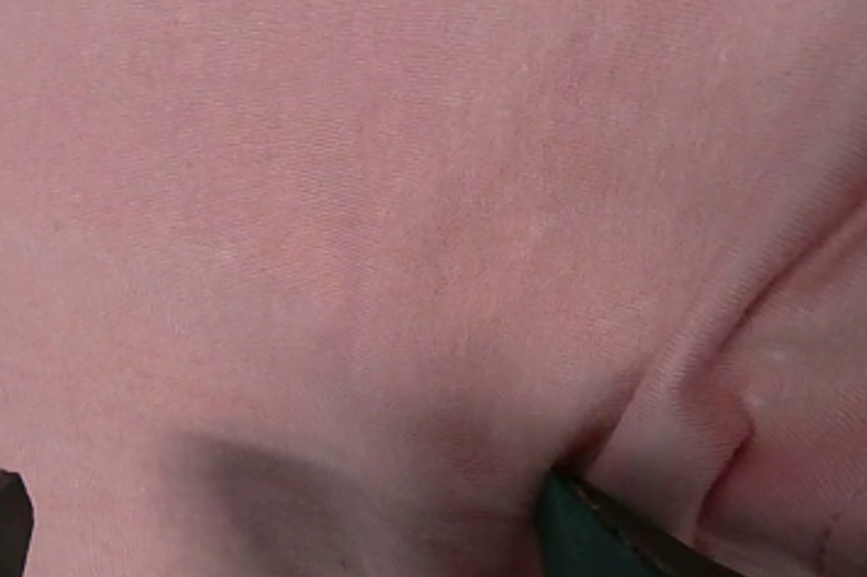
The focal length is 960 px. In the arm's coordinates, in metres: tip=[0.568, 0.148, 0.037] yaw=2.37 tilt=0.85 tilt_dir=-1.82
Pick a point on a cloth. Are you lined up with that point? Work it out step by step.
Cloth: pixel (271, 171)
Spot straight below the gripper: (345, 464)
Offset right in the image ≈ -0.014 m
Offset up in the image ≈ 0.049 m
Image right, in the arm's axes = (cos(yaw), sin(yaw)) = (cos(2.37), sin(2.37)) = (-0.717, 0.697)
Image up, in the arm's axes = (-sin(yaw), cos(yaw)) = (-0.697, -0.717)
Move = offset right × image right + offset up × image up = -0.014 × (-0.717, 0.697) + 0.049 × (-0.697, -0.717) = (-0.024, -0.045) m
New position = tip + move = (0.568, 0.148) + (-0.024, -0.045) = (0.544, 0.103) m
Distance to move = √((-0.024)² + (-0.045)²) = 0.051 m
Lined up (within 0.02 m)? 0.051 ≥ 0.02, so no
